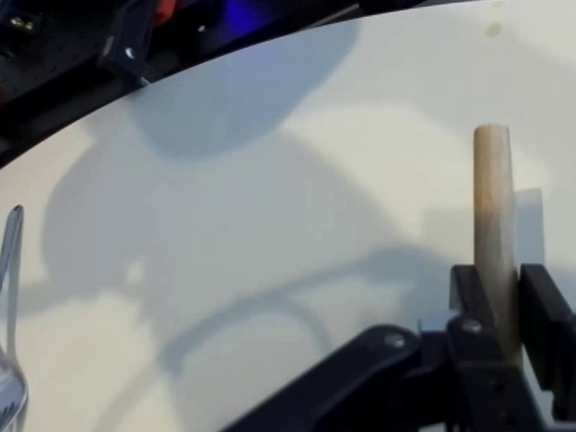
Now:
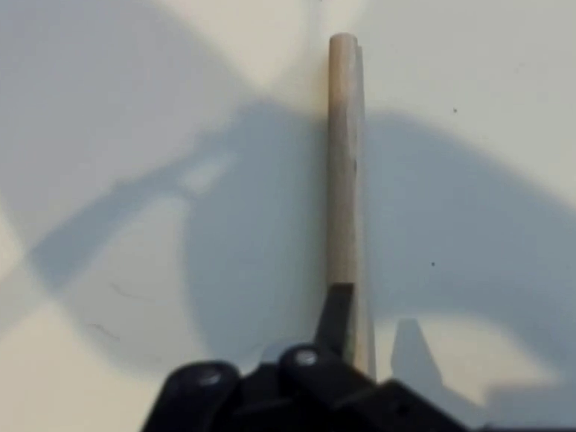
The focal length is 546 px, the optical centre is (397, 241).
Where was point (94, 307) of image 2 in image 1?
out of view
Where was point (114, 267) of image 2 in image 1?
hidden
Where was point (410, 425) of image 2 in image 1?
on the gripper
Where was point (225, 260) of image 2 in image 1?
hidden
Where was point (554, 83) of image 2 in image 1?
out of view
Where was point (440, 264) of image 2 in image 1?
out of view
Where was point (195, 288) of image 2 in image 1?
out of view
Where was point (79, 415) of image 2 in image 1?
out of view
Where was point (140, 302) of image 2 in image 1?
out of view
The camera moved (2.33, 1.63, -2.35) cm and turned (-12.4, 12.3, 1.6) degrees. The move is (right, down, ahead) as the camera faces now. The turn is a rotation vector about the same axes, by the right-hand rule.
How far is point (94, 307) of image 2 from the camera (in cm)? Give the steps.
Match in image 1: out of view, so can't triangulate
Estimated depth ~ 24.0 cm
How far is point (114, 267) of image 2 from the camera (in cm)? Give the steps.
Match in image 1: hidden, so can't triangulate
Estimated depth ~ 24.2 cm
